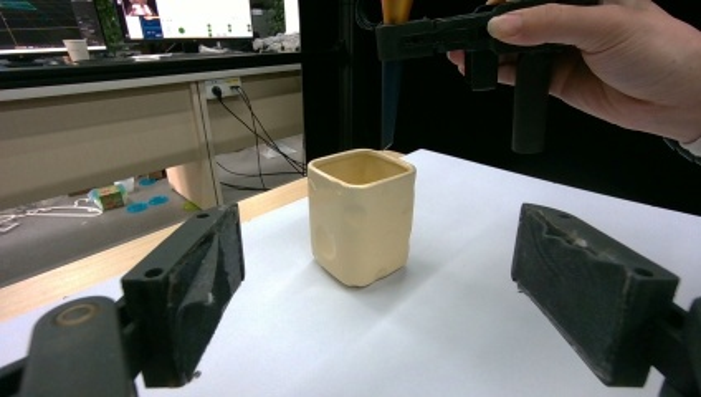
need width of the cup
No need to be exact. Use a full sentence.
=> The cup is roughly 4in across.
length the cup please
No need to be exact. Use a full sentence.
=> The maximum extent of the cup is roughly 5in.
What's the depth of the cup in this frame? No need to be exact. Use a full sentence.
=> The distance from the camera to the cup comes out to 12in.
